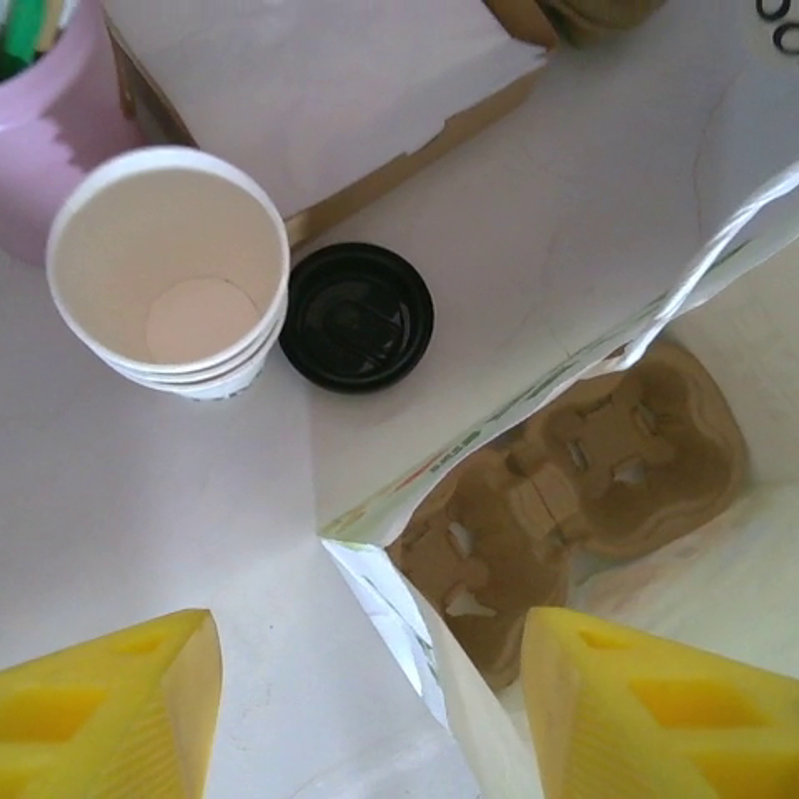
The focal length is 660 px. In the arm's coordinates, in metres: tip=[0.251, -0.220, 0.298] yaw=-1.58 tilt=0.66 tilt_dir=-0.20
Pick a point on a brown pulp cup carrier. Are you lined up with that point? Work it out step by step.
Brown pulp cup carrier: pixel (631, 461)
Where the gripper would land if lowered vertically: (301, 560)
Gap right in the image ≈ 0.194 m
Gap up in the image ≈ 0.053 m
Image right, in the arm's axes = (cos(yaw), sin(yaw)) = (cos(-1.58), sin(-1.58)) = (-0.009, -1.000)
Image up, in the arm's axes = (-sin(yaw), cos(yaw)) = (1.000, -0.009)
Move = gap right × image right + gap up × image up = 0.194 × (-0.009, -1.000) + 0.053 × (1.000, -0.009) = (0.051, -0.194) m
New position = tip + move = (0.251, -0.220) + (0.051, -0.194) = (0.302, -0.414) m
Distance to move = √(0.051² + (-0.194)²) = 0.201 m
Lined up (within 0.02 m)? 0.201 ≥ 0.02, so no
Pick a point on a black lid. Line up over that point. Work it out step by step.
Black lid: pixel (357, 332)
Where the gripper would land if lowered vertically: (301, 560)
Gap right in the image ≈ 0.032 m
Gap up in the image ≈ 0.130 m
Image right, in the arm's axes = (cos(yaw), sin(yaw)) = (cos(-1.58), sin(-1.58)) = (-0.009, -1.000)
Image up, in the arm's axes = (-sin(yaw), cos(yaw)) = (1.000, -0.009)
Move = gap right × image right + gap up × image up = 0.032 × (-0.009, -1.000) + 0.130 × (1.000, -0.009) = (0.130, -0.033) m
New position = tip + move = (0.251, -0.220) + (0.130, -0.033) = (0.381, -0.253) m
Distance to move = √(0.130² + (-0.033)²) = 0.134 m
Lined up before moving (within 0.02 m)? 0.134 ≥ 0.02, so no
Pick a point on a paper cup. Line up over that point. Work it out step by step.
Paper cup: pixel (168, 245)
Where the gripper would land if lowered vertically: (301, 560)
Gap right in the image ≈ -0.066 m
Gap up in the image ≈ 0.149 m
Image right, in the arm's axes = (cos(yaw), sin(yaw)) = (cos(-1.58), sin(-1.58)) = (-0.009, -1.000)
Image up, in the arm's axes = (-sin(yaw), cos(yaw)) = (1.000, -0.009)
Move = gap right × image right + gap up × image up = -0.066 × (-0.009, -1.000) + 0.149 × (1.000, -0.009) = (0.150, 0.065) m
New position = tip + move = (0.251, -0.220) + (0.150, 0.065) = (0.401, -0.155) m
Distance to move = √(0.150² + 0.065²) = 0.163 m
Lined up before moving (within 0.02 m)? 0.163 ≥ 0.02, so no
